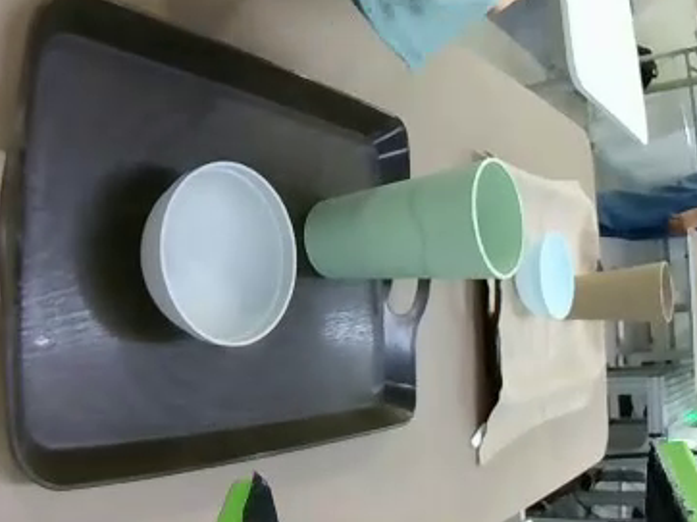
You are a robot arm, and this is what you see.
Side to side, the width of the green tumbler is about 75 mm.
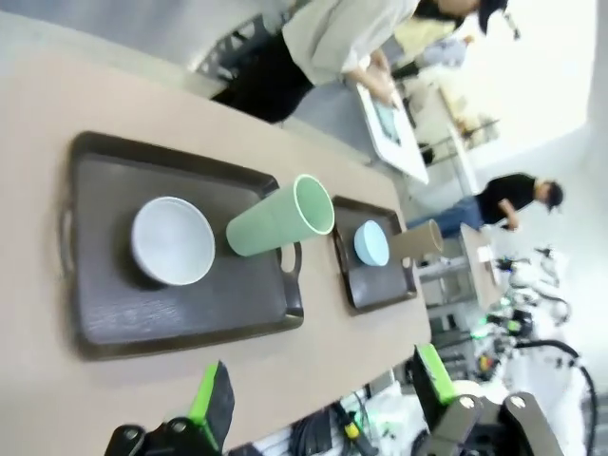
Side to side, the width of the pale green tumbler is about 78 mm.
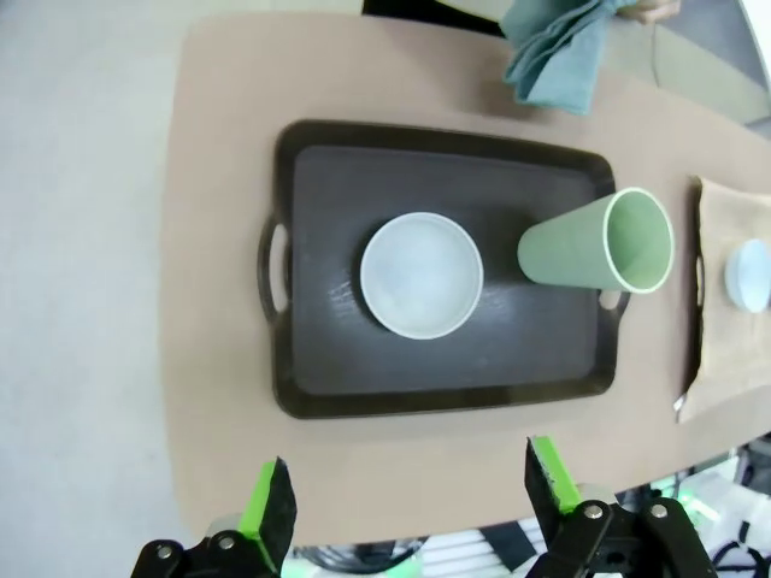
Side to side, the width of the white bowl located at column 422, row 264 is about 125 mm.
